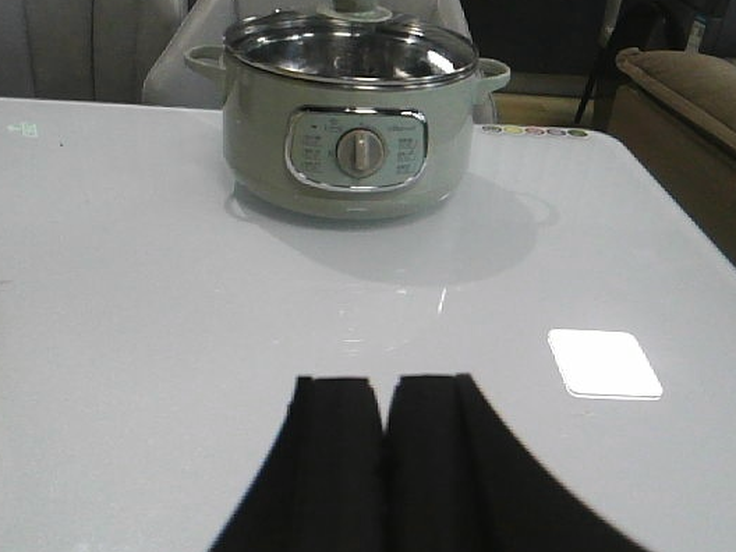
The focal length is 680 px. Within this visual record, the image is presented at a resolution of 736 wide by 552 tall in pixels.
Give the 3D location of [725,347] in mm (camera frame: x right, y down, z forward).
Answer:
(267, 53, 517)

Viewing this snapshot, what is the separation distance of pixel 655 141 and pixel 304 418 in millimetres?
1552

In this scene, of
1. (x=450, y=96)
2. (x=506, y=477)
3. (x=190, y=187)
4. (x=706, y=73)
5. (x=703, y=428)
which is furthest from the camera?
(x=706, y=73)

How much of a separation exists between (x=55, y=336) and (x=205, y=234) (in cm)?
16.3

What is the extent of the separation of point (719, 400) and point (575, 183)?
33.6 cm

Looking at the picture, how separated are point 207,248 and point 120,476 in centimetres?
23.7

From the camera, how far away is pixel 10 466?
38.2 cm

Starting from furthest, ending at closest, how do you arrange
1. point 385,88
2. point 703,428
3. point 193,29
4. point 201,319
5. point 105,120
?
1. point 193,29
2. point 105,120
3. point 385,88
4. point 201,319
5. point 703,428

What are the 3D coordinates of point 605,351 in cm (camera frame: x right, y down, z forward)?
(17.2, 5.5, 49.9)

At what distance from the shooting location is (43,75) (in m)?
1.46

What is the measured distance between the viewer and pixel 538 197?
2.340ft

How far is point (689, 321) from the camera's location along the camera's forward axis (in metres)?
0.54

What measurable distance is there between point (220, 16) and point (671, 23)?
1357mm

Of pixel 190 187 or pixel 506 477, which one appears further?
pixel 190 187

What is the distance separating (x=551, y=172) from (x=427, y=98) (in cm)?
26.0

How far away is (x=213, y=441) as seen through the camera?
0.41m

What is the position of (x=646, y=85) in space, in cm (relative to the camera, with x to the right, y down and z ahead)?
(62.3, -42.7, 152.1)

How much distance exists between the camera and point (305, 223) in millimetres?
628

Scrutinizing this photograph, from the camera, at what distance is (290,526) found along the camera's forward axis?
0.266 feet

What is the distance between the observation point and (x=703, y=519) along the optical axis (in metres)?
0.38

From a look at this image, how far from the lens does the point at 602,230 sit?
658 millimetres

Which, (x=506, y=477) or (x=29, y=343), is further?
(x=29, y=343)

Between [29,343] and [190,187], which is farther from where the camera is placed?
[190,187]
